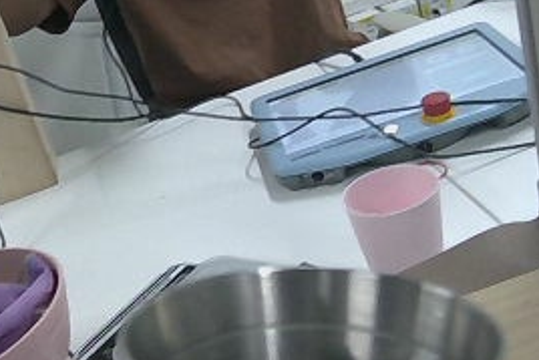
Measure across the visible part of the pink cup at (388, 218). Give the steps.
Physical size ≈ 6.9 cm
Edges: (351, 221), (442, 216)
Size in pixels = √((442 − 351)² + (221 − 216)²) = 91 px
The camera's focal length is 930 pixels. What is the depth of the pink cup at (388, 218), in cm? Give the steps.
Distance = focal length × physical size ÷ size in pixels = 930 × 6.9 ÷ 91 = 70.5 cm
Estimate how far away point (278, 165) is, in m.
0.949
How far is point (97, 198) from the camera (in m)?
1.079
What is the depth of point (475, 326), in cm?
20.6
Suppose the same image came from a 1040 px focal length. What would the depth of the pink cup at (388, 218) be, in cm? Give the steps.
Distance = focal length × physical size ÷ size in pixels = 1040 × 6.9 ÷ 91 = 78.9 cm
